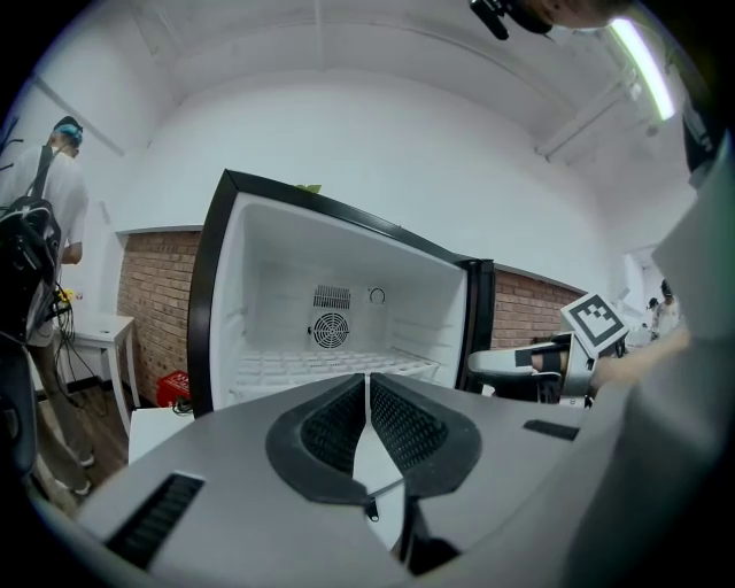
The depth at point x=231, y=363 is 154 mm.
The depth at point x=247, y=226 is 151 mm.
The depth at point x=325, y=160 is 765 mm.
The depth at point x=225, y=326 is 135 mm.
The depth at point x=404, y=280 is 406 mm.
